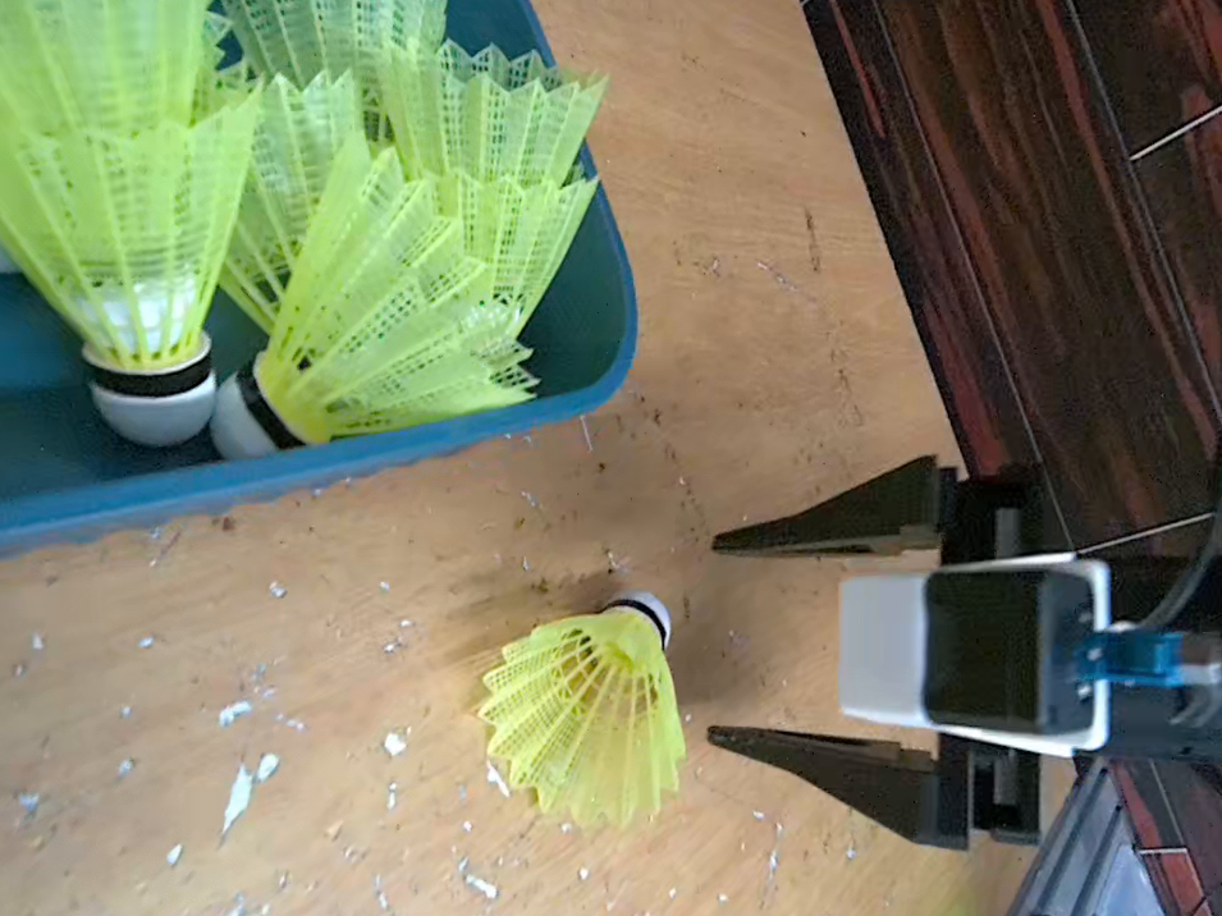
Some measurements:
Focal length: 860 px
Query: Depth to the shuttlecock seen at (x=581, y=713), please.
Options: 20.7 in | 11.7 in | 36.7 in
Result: 11.7 in
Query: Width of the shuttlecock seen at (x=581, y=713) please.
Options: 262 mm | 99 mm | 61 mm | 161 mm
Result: 61 mm
